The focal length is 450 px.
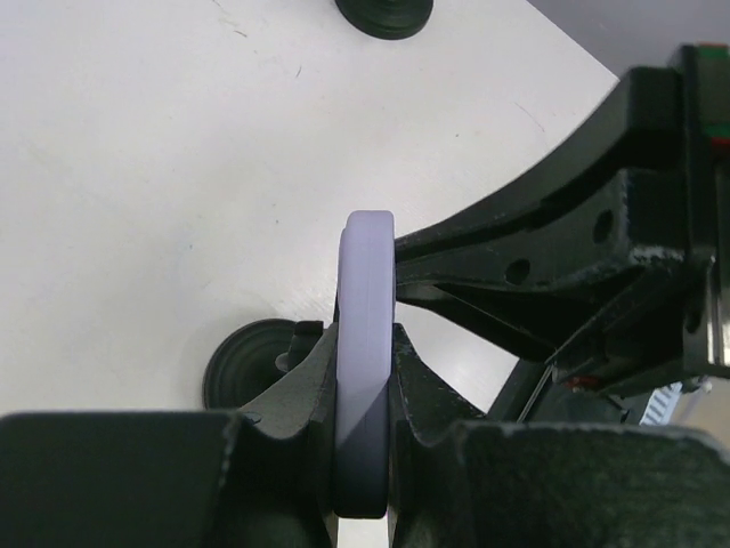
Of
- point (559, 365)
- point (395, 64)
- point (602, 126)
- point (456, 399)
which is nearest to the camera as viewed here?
point (456, 399)

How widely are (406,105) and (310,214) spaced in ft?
0.476

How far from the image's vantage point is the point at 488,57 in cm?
45.8

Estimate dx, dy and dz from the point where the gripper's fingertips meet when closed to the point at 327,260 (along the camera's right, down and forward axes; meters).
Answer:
(-0.033, -0.035, 0.242)

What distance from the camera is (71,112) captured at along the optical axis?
370mm

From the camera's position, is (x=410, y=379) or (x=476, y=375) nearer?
(x=410, y=379)

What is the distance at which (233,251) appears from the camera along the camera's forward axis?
37.7cm

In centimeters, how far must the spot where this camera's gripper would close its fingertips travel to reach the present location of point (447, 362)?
26.3

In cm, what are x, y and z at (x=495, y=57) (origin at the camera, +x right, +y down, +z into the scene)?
(13.2, -23.1, 45.9)

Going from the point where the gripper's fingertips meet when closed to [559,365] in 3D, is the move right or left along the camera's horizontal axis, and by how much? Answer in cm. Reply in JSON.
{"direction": "right", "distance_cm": 7.0}

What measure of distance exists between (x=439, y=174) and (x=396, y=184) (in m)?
0.045

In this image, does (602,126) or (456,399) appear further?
(602,126)

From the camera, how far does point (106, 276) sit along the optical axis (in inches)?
13.96

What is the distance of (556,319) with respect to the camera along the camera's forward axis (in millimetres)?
156

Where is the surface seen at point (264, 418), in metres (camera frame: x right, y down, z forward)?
(-0.017, 0.023, 0.074)

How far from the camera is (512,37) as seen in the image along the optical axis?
46.8 centimetres

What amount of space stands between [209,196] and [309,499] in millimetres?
358

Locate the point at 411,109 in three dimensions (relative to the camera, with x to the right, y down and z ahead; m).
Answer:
(0.042, -0.166, 0.431)

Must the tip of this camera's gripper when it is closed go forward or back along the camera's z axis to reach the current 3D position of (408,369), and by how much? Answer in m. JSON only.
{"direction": "back", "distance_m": 0.048}

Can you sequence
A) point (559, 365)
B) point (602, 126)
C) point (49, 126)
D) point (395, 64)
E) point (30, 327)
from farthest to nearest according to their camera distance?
point (395, 64) > point (49, 126) > point (30, 327) > point (559, 365) > point (602, 126)

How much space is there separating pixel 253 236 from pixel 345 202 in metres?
0.086

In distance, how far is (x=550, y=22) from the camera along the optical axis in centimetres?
48.0

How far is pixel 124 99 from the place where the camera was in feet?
1.249

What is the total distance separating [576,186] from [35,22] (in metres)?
0.467

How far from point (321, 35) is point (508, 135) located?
8.13 inches

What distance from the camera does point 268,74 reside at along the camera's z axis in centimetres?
40.9

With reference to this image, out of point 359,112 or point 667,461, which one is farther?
point 359,112
